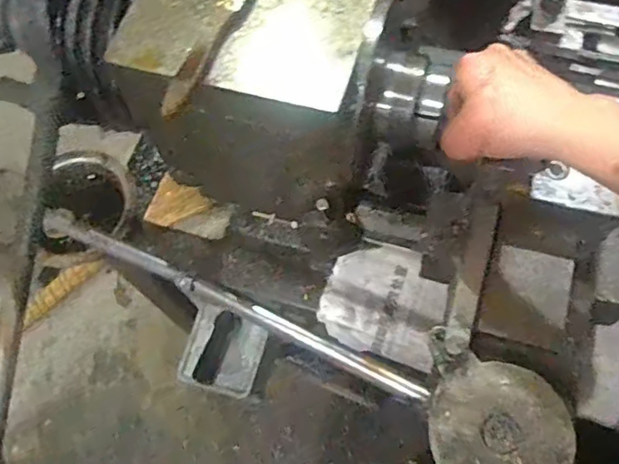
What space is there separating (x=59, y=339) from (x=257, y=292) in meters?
0.936

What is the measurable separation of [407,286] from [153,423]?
0.938 m

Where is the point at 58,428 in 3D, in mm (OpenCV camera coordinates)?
(-552, 433, 1341)

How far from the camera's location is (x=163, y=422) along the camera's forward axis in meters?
1.363

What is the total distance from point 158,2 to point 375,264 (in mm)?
338

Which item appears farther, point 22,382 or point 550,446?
point 22,382

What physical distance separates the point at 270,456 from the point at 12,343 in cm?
97.0

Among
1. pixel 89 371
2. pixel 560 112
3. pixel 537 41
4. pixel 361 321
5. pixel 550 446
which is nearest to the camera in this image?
pixel 560 112

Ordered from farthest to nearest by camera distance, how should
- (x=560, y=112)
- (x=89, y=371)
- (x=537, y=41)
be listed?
(x=89, y=371) > (x=537, y=41) > (x=560, y=112)

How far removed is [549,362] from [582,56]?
252 mm

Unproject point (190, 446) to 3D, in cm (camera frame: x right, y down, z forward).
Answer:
(-26.3, 47.6, 134.3)

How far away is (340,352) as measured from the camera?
47.1cm

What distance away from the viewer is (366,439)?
4.312 ft

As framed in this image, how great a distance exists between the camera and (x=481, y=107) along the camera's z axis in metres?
0.392

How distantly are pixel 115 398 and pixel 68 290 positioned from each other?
281 mm

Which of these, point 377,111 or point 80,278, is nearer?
point 377,111

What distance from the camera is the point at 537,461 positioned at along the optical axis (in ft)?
1.364

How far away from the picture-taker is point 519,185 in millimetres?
441

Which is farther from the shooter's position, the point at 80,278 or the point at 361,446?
the point at 80,278

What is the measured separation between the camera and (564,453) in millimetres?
415

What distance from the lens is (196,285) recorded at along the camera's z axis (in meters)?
0.511

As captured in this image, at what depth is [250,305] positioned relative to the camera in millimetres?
501

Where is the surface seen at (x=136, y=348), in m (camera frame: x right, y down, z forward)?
(-0.404, 0.270, 1.409)
